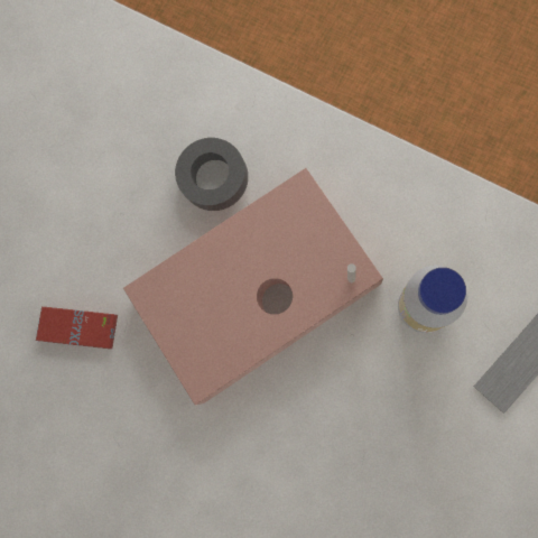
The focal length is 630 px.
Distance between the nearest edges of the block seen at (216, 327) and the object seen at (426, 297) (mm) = 18
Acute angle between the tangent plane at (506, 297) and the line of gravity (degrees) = 90
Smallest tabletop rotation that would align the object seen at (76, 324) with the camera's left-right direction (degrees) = 7
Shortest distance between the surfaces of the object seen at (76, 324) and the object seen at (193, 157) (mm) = 112
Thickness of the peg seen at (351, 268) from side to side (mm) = 6
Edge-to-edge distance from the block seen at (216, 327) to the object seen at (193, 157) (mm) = 18
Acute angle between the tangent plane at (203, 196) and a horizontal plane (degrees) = 0
